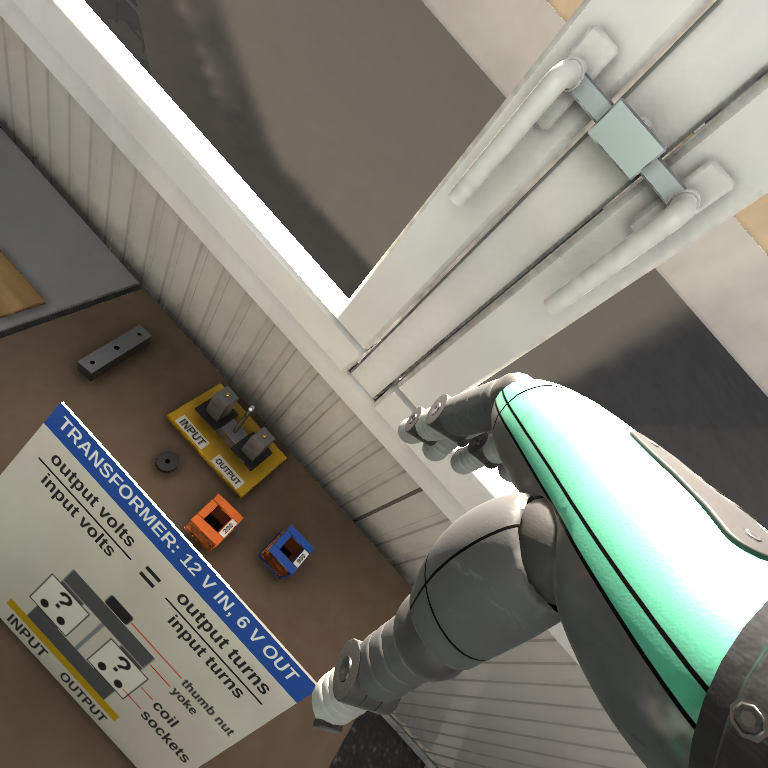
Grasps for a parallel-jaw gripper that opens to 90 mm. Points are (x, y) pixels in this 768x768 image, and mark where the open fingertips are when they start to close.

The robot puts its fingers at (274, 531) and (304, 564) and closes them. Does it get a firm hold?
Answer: Yes

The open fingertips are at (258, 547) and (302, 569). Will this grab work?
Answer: Yes

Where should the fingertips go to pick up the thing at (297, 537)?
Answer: [[270, 535], [300, 568]]

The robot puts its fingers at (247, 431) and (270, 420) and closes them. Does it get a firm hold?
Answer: No

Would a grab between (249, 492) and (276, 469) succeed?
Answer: No

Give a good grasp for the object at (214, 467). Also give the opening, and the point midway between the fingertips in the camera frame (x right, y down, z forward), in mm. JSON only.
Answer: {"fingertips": [[240, 404], [251, 426]], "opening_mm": 45, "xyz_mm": [-236, 54, 728]}

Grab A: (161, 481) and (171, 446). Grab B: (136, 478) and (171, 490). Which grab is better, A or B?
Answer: A

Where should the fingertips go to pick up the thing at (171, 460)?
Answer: [[149, 457], [182, 469]]

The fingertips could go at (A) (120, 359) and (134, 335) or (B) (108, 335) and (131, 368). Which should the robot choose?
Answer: B

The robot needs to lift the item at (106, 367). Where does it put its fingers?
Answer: [[97, 342], [140, 363]]

